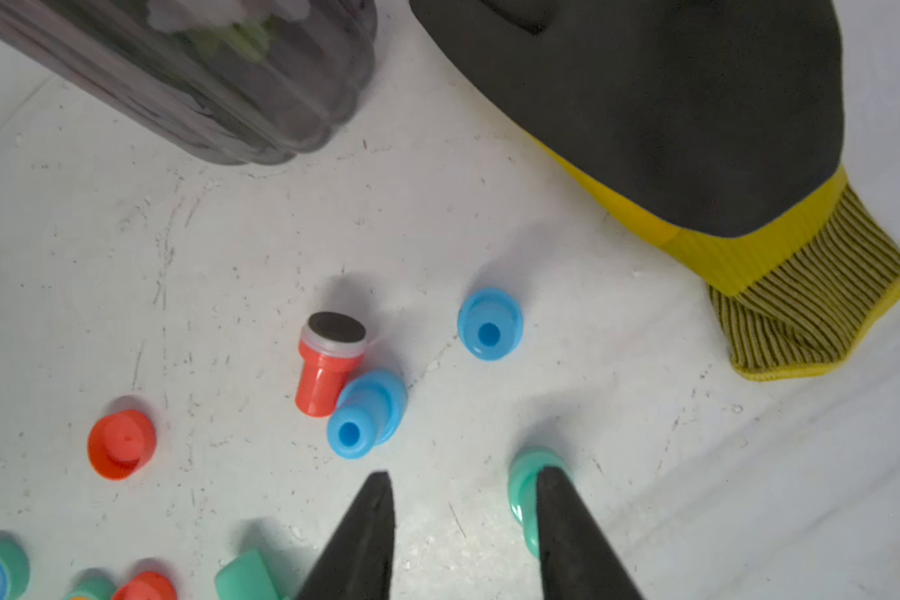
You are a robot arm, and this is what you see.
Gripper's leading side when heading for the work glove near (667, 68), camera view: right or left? Right.
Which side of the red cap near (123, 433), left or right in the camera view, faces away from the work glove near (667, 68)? Left.
